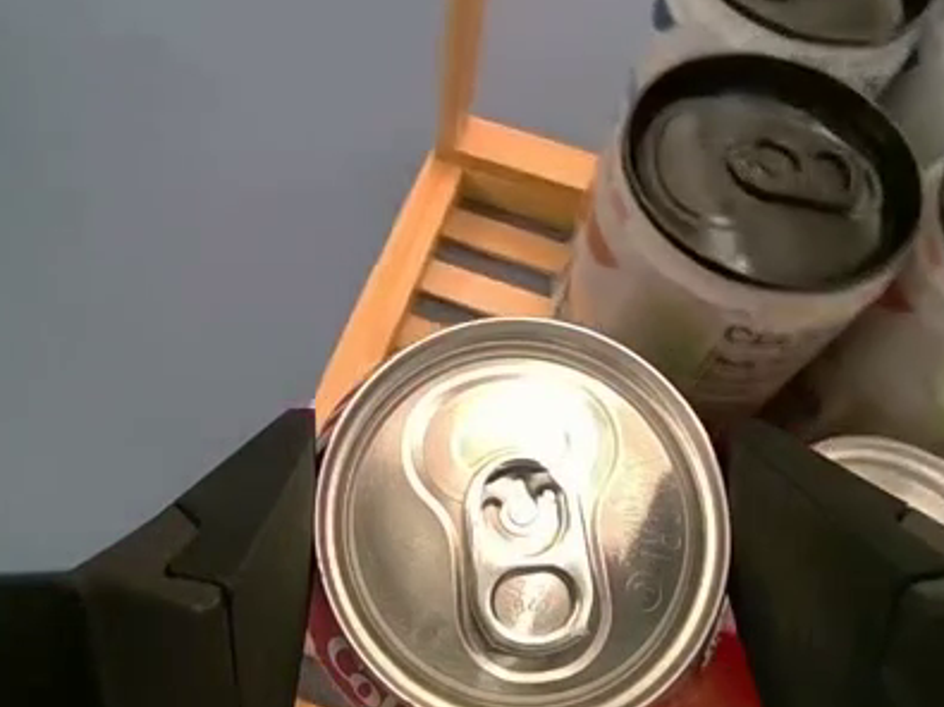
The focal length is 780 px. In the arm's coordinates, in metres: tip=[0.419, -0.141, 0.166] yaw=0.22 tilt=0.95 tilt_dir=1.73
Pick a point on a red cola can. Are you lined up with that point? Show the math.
Red cola can: pixel (519, 517)
Spot straight below the gripper: (509, 449)
Gap right in the image ≈ -0.001 m
Gap up in the image ≈ -0.012 m
Image right, in the arm's axes = (cos(yaw), sin(yaw)) = (cos(0.22), sin(0.22)) = (0.976, 0.218)
Image up, in the arm's axes = (-sin(yaw), cos(yaw)) = (-0.218, 0.976)
Move = gap right · image right + gap up · image up = -0.001 · (0.976, 0.218) + (-0.012) · (-0.218, 0.976) = (0.002, -0.012) m
Goal = tip + move = (0.419, -0.141) + (0.002, -0.012) = (0.421, -0.153) m
Length of the move = √(0.002² + (-0.012)²) = 0.012 m
Lined up (within 0.02 m)? 0.012 < 0.02, so yes
